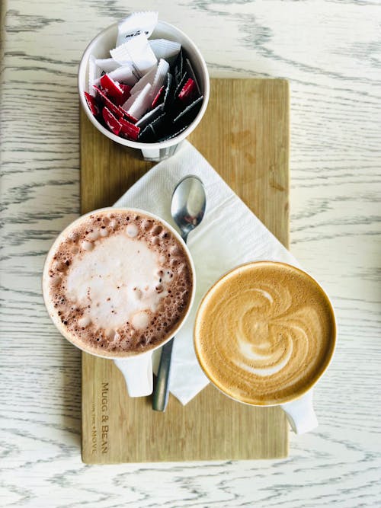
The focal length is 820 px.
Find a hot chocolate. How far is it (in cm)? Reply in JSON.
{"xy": [116, 282], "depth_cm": 45.5}
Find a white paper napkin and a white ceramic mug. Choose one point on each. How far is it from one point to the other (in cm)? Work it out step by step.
White paper napkin: pixel (203, 244), depth ≈ 48.4 cm
White ceramic mug: pixel (128, 362), depth ≈ 47.2 cm
Gap across the image ≈ 8.1 cm
Depth gap = 48.4 - 47.2 = 1.2 cm
Straight-line distance = √(gap across the image² + depth gap²) = √(8.1² + 1.2²) = 8.2 cm
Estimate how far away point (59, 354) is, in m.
0.499
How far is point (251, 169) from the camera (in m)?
0.489
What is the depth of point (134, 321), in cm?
45.8
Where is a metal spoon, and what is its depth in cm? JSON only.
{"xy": [187, 223], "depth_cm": 48.1}
